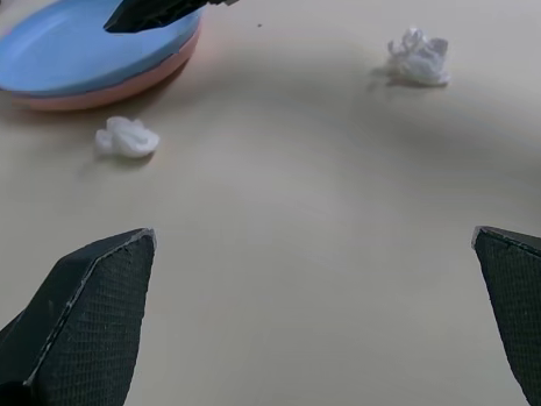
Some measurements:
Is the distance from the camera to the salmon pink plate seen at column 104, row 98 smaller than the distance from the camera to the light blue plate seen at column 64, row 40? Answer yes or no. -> yes
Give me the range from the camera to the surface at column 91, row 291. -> 7.0 cm
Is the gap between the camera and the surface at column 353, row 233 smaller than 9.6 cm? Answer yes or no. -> no
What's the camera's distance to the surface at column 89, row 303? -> 6.9 cm
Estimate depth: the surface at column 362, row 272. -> 21.9 cm
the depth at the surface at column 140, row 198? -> 28.4 cm
